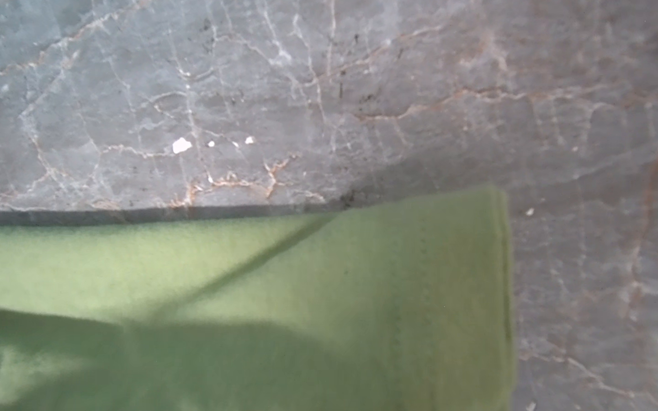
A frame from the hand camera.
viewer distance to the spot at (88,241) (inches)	4
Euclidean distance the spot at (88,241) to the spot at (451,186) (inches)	5
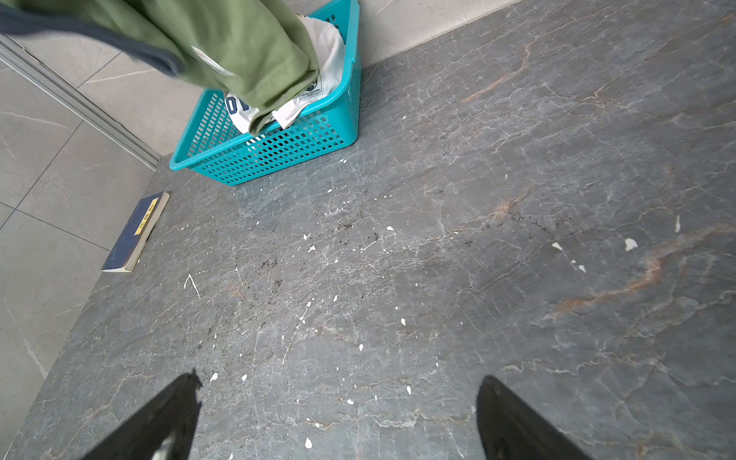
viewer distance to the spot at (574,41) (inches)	15
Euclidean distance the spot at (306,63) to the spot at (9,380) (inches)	32
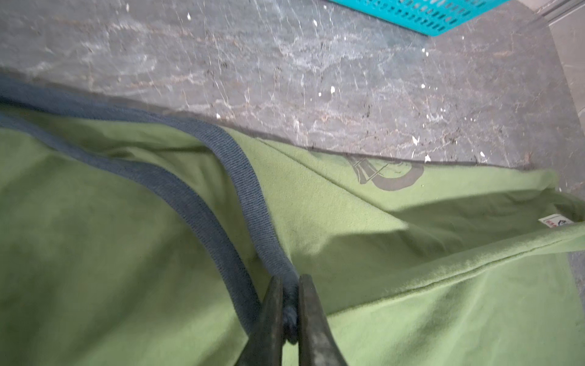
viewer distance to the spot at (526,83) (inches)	15
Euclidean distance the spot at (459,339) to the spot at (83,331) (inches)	10
